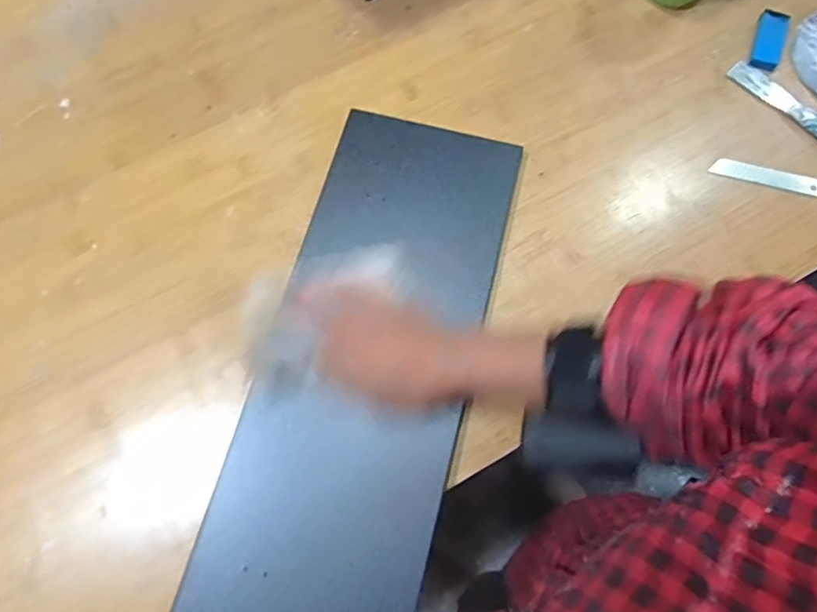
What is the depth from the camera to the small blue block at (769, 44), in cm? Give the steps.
Edge pixels: (777, 11), (763, 70)
Physical size across the line of sight ≈ 5.8 cm
Apparent size = √((777 − 763)² + (70 − 11)²) = 61 px
Focal length ≈ 600 px
Distance = focal length × physical size ÷ apparent size = 600 × 5.8 ÷ 61 = 57.0 cm
